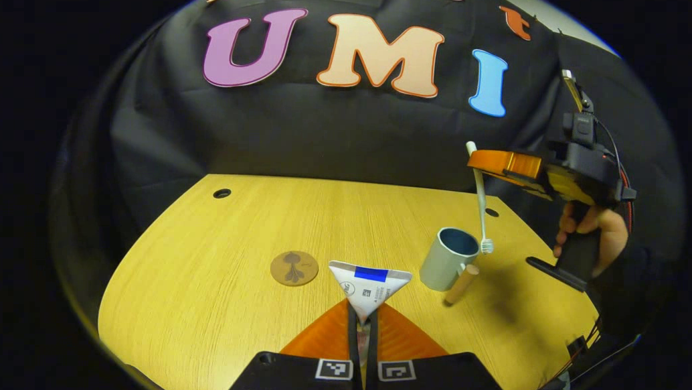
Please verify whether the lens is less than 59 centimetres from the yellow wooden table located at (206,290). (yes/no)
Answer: yes
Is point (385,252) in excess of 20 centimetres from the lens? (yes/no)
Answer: yes
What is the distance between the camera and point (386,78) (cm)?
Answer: 52
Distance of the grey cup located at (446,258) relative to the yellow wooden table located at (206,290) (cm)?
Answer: 36
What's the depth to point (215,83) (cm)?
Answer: 46
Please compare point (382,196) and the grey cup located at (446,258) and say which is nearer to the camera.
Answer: grey cup located at (446,258)
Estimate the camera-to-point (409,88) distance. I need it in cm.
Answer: 53
